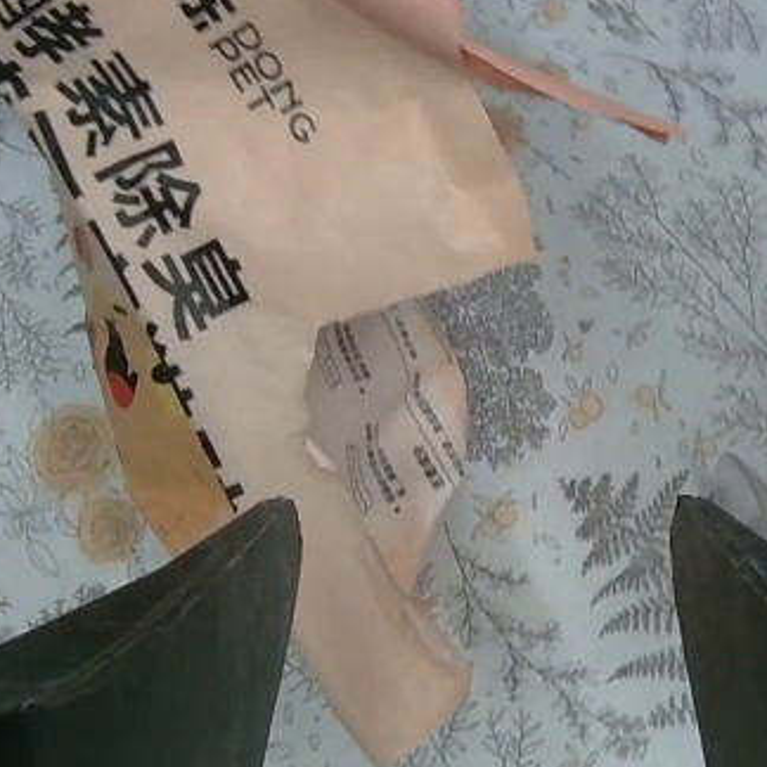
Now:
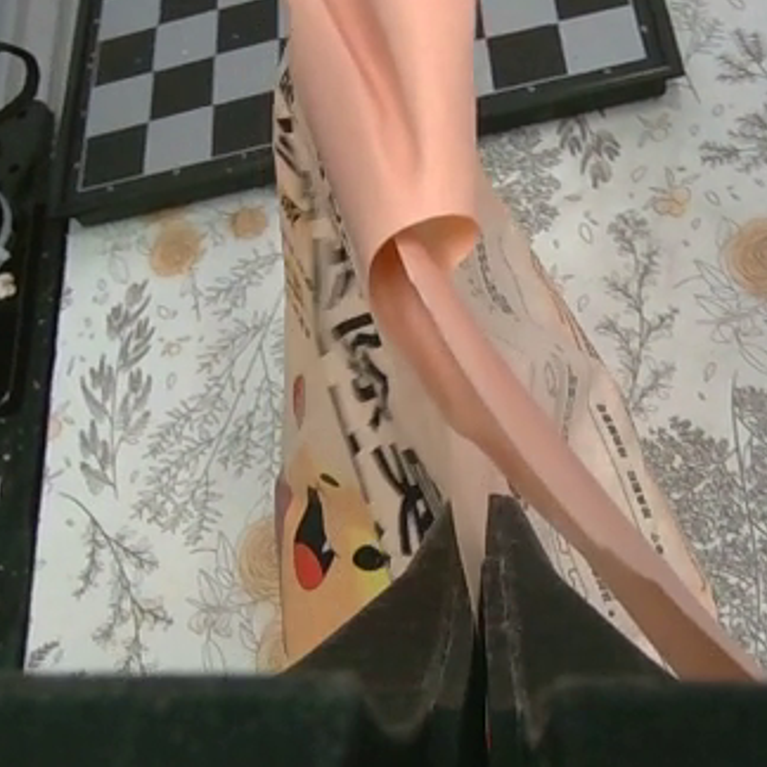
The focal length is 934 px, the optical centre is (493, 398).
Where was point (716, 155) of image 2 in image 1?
hidden
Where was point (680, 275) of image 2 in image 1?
hidden
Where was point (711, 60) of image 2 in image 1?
out of view
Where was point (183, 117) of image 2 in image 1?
out of view
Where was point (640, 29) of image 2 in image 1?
out of view
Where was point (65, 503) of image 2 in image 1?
out of view
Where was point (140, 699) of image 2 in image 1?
on the gripper
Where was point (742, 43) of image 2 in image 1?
out of view
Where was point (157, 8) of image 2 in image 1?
out of view
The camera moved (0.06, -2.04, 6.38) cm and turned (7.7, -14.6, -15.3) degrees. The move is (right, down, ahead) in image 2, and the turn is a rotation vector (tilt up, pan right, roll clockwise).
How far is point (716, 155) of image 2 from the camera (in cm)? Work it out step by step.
In image 1: hidden, so can't triangulate
Depth ≈ 41.9 cm
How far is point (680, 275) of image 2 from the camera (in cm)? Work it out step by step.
In image 1: hidden, so can't triangulate
Depth ≈ 39.5 cm
